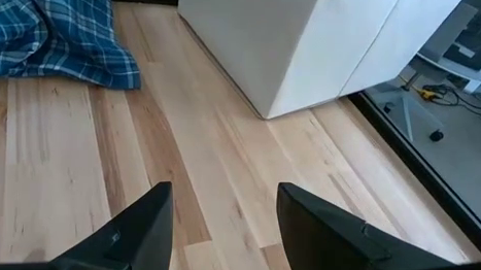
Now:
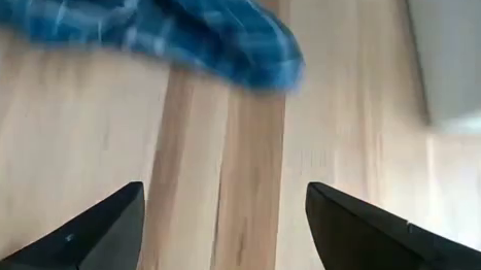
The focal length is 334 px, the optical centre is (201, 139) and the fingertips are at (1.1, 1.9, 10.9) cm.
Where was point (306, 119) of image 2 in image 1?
[184, 123]
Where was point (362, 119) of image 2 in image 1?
[221, 124]
